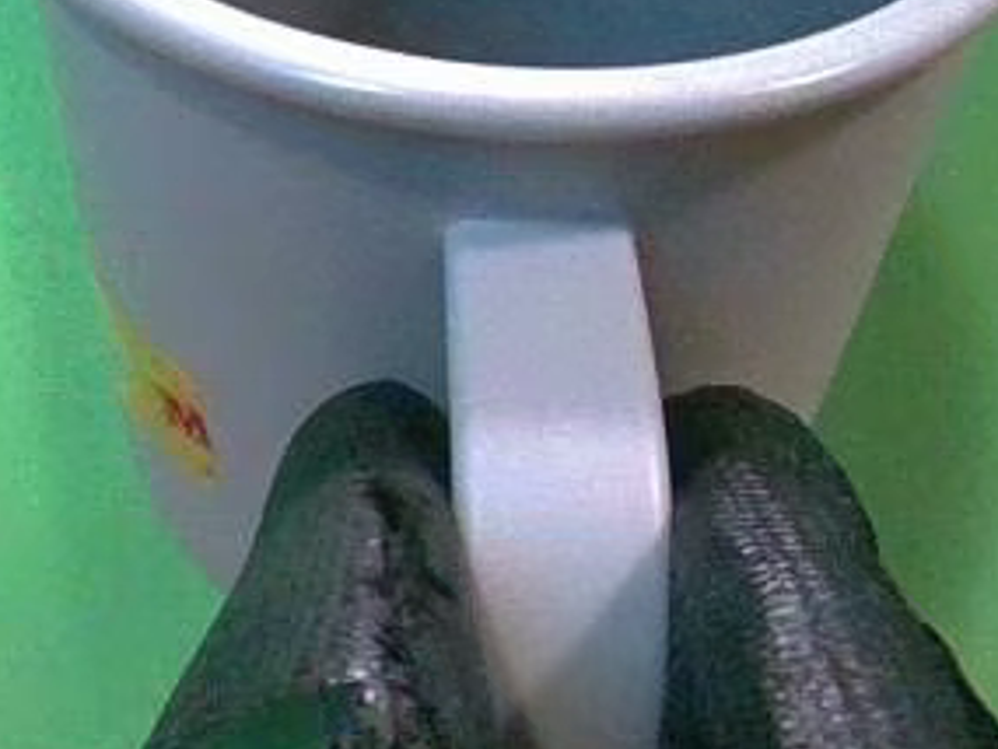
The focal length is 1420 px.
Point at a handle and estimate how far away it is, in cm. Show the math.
Pixel: (551, 362)
Edge pixels: (467, 555), (663, 546)
Apparent span = sqrt((663 - 467)**2 + (555 - 546)**2) = 196 px
Actual span ~ 1.0 cm
Distance = focal length * actual span / apparent span = 1420 * 1.0 / 196 = 7.2 cm
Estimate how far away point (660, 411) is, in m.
0.080
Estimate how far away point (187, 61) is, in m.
0.087
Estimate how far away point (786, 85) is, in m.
0.080
